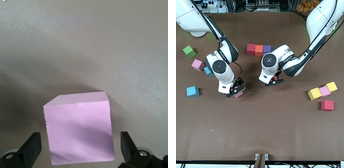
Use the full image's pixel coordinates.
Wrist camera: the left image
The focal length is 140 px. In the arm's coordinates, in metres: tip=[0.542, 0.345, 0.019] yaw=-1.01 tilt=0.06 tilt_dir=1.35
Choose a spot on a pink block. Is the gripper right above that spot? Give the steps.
Pink block: at (78, 129)
Where the gripper would land: (81, 133)
Error right in the image ≈ 0.002 m
Error up in the image ≈ 0.021 m
Image right, in the arm's axes = (cos(yaw), sin(yaw)) = (cos(-1.01), sin(-1.01)) = (0.532, -0.847)
Image up, in the arm's axes = (-sin(yaw), cos(yaw)) = (0.847, 0.532)
Move = error right × image right + error up × image up = 0.002 × (0.532, -0.847) + 0.021 × (0.847, 0.532) = (0.019, 0.009) m
Target = tip + move = (0.542, 0.345) + (0.019, 0.009) = (0.561, 0.354) m
Distance to move = √(0.019² + 0.009²) = 0.021 m
Lined up (within 0.02 m)? 0.021 ≥ 0.02, so no
